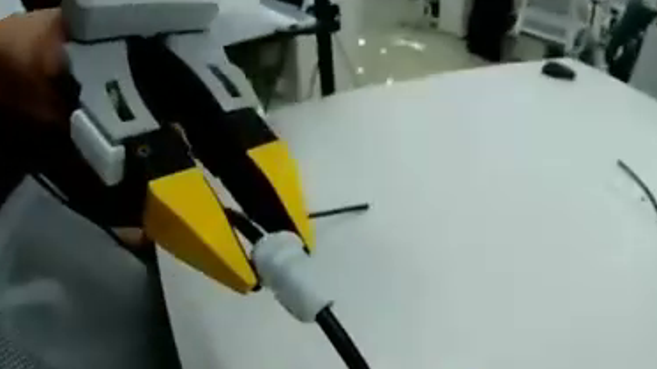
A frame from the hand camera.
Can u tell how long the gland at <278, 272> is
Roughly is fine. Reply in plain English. The longest measurement of the gland at <278, 272> is around 3 cm.
